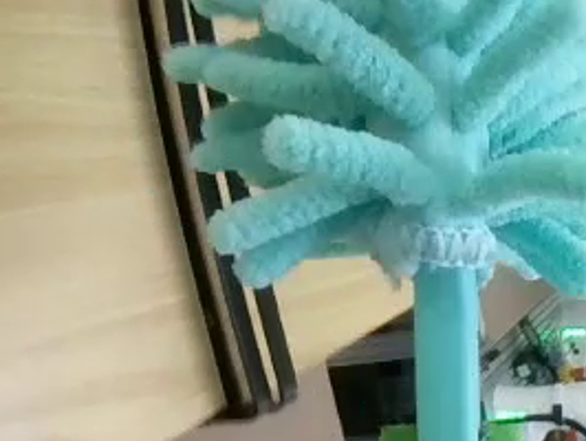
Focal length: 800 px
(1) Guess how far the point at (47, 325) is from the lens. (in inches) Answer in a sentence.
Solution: Its depth is about 8.9 inches.
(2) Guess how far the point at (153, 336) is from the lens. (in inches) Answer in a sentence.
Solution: Its depth is about 10.5 inches.
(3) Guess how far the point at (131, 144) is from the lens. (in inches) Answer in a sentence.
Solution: Its depth is about 10.6 inches.
